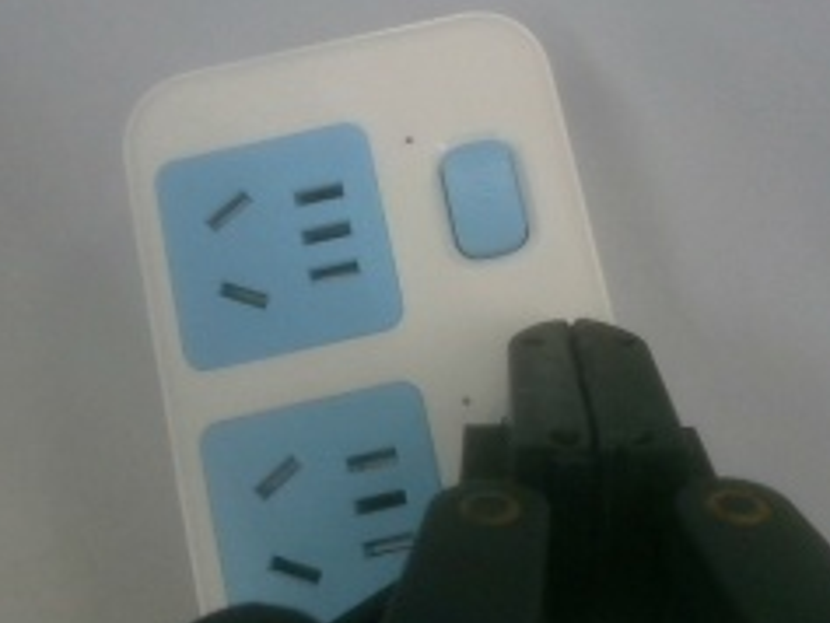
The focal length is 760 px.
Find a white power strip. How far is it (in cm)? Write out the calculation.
Location: (362, 211)
Edges: (157, 369), (599, 274)
Size in the image = √((599 − 157)² + (369 − 274)²) = 452 px
Actual size ≈ 6.9 cm
Depth = focal length × actual size ÷ size in the image = 760 × 6.9 ÷ 452 = 11.6 cm
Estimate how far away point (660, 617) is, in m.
0.078
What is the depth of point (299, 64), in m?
0.122
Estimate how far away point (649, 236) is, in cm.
14.8
